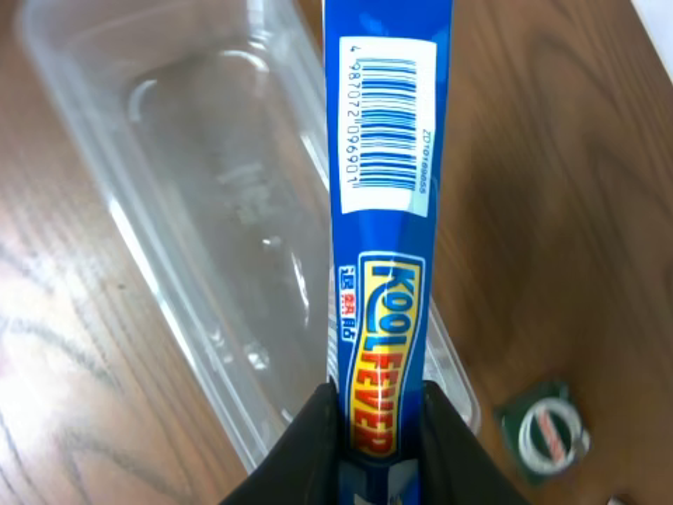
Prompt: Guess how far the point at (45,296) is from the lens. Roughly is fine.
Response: Looks like 0.33 m.

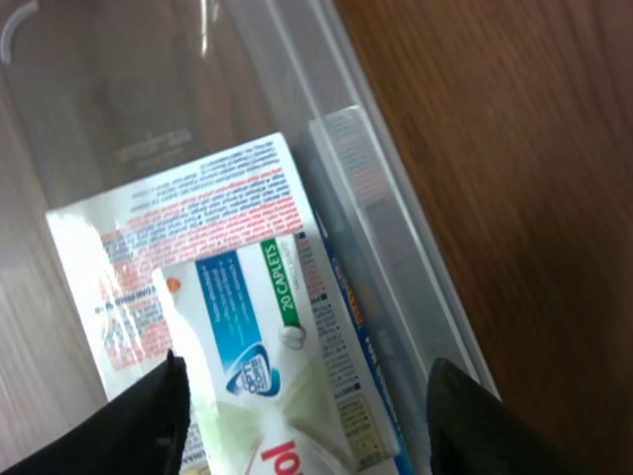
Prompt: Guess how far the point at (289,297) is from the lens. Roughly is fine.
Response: Looks like 0.15 m.

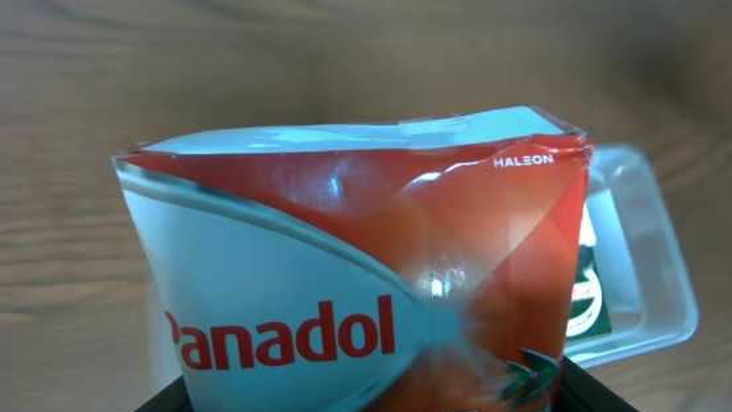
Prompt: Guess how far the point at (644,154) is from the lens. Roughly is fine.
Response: Looks like 0.42 m.

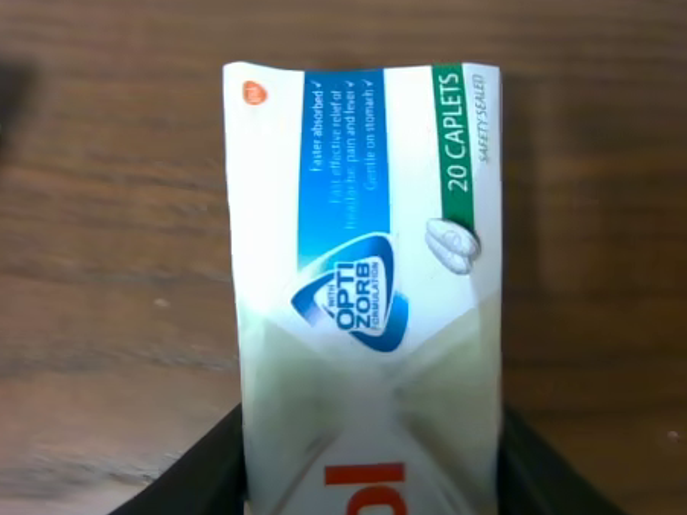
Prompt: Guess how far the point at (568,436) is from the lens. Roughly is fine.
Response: Looks like 0.10 m.

